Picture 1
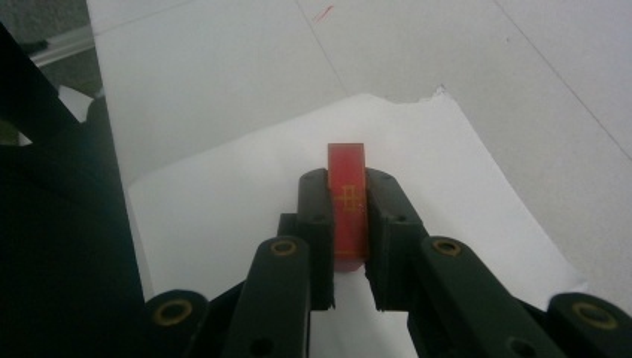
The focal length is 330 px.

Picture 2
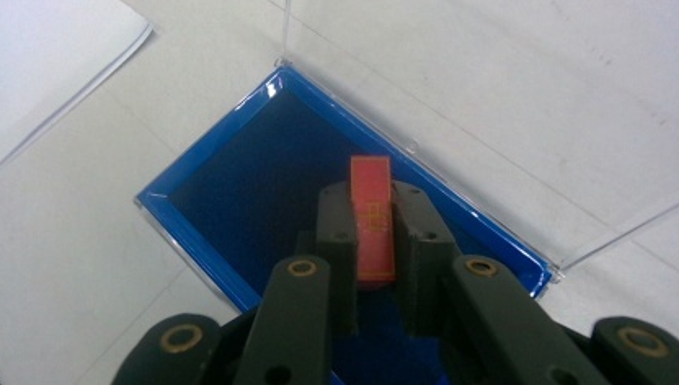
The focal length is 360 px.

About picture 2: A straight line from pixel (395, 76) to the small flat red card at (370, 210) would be 4 inches long.
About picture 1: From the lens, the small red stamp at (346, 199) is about 4 inches away.
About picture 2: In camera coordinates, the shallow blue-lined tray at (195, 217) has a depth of 5 inches.
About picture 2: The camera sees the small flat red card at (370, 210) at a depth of 4 inches.
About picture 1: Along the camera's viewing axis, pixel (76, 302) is 5 inches out.
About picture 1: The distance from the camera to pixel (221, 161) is 5 inches.
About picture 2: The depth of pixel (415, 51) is 7 inches.
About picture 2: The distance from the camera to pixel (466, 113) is 6 inches.
